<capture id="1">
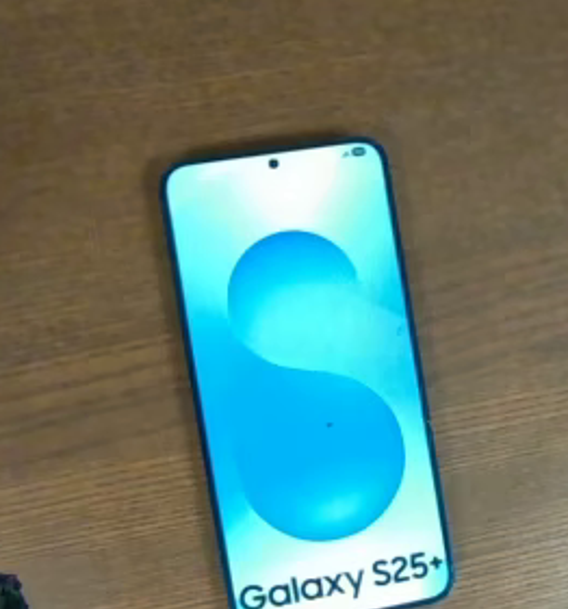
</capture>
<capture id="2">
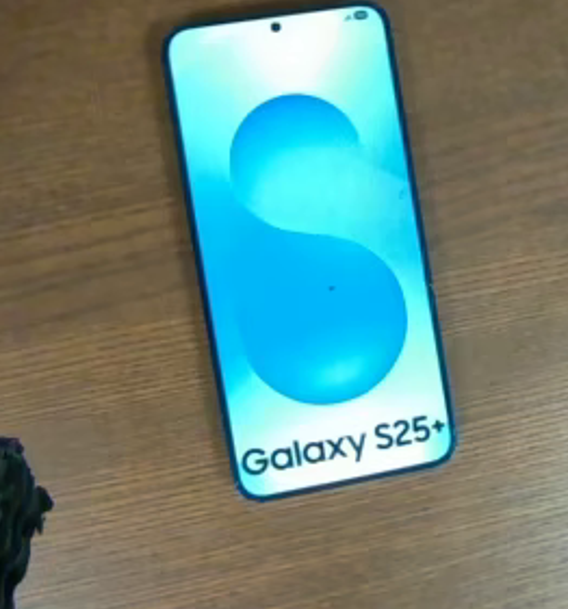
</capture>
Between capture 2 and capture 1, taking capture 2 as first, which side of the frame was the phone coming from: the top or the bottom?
the top
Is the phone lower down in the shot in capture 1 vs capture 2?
yes
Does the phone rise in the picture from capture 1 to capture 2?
yes
